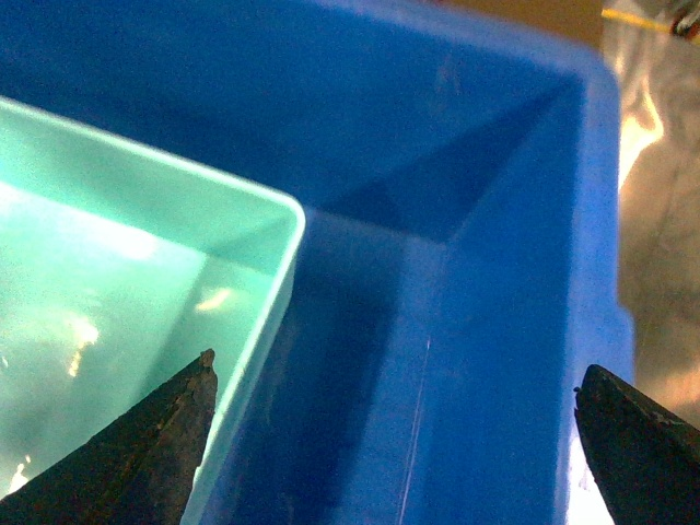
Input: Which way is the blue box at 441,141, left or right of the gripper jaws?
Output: right
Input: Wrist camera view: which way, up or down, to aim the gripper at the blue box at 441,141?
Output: up
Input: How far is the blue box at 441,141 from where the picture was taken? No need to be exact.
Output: 0.23 metres
